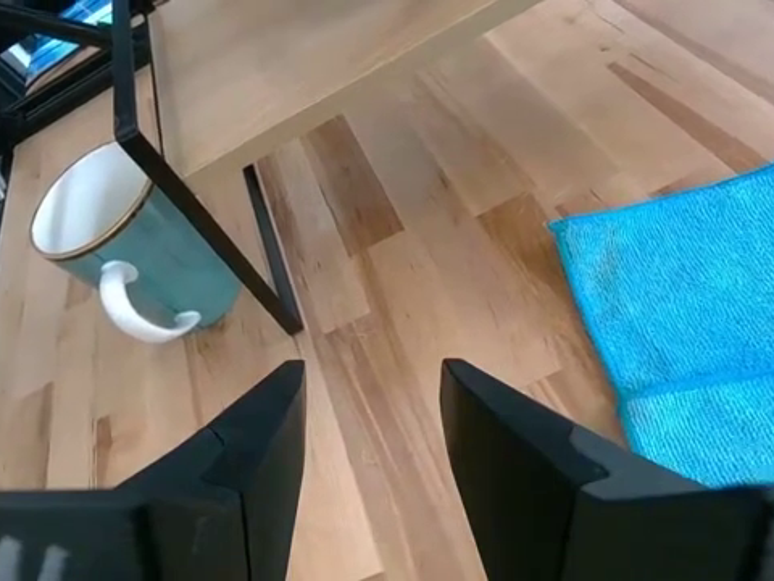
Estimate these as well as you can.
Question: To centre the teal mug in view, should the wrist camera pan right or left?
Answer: Left

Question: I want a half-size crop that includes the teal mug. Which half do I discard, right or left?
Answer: Right

